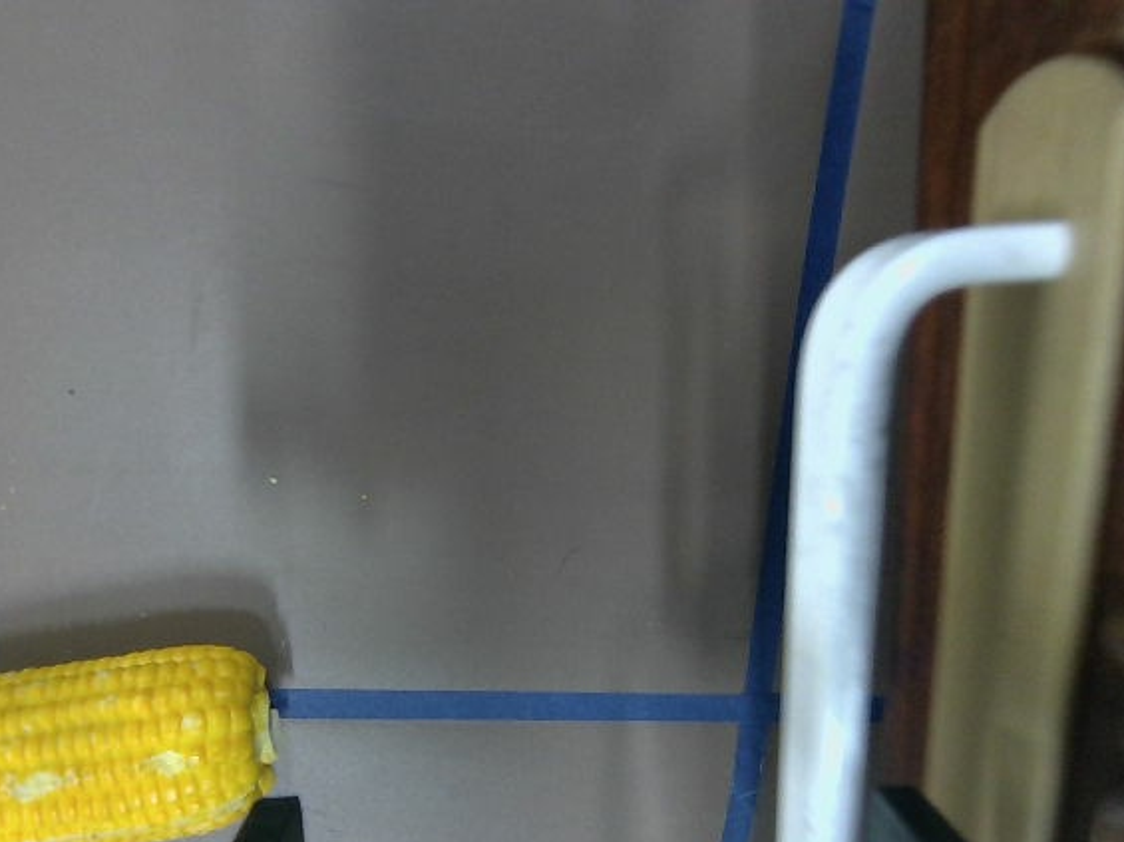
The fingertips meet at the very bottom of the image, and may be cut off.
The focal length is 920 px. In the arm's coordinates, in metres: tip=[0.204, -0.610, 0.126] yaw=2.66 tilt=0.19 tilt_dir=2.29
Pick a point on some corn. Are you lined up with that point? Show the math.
Corn: at (136, 747)
Where the gripper would land: (477, 595)
Gap right in the picture ~ -0.093 m
Gap up in the picture ~ -0.020 m
Picture right, in the arm's axes = (cos(yaw), sin(yaw)) = (cos(2.66), sin(2.66)) = (-0.886, 0.463)
Picture up, in the arm's axes = (-sin(yaw), cos(yaw)) = (-0.463, -0.886)
Move = gap right * picture right + gap up * picture up = -0.093 * (-0.886, 0.463) + (-0.020) * (-0.463, -0.886) = (0.092, -0.025) m
New position = tip + move = (0.204, -0.610) + (0.092, -0.025) = (0.296, -0.635) m
Length of the move = sqrt(0.092**2 + (-0.025)**2) = 0.095 m
Lined up (within 0.02 m)? 0.095 >= 0.02, so no
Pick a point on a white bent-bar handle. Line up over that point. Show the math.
White bent-bar handle: at (862, 319)
Where the gripper would land: (477, 595)
Gap right in the picture ~ 0.034 m
Gap up in the picture ~ 0.083 m
Picture right, in the arm's axes = (cos(yaw), sin(yaw)) = (cos(2.66), sin(2.66)) = (-0.886, 0.463)
Picture up, in the arm's axes = (-sin(yaw), cos(yaw)) = (-0.463, -0.886)
Move = gap right * picture right + gap up * picture up = 0.034 * (-0.886, 0.463) + 0.083 * (-0.463, -0.886) = (-0.069, -0.058) m
New position = tip + move = (0.204, -0.610) + (-0.069, -0.058) = (0.135, -0.668) m
Length of the move = sqrt((-0.069)**2 + (-0.058)**2) = 0.090 m
Lined up already (within 0.02 m)? 0.090 >= 0.02, so no
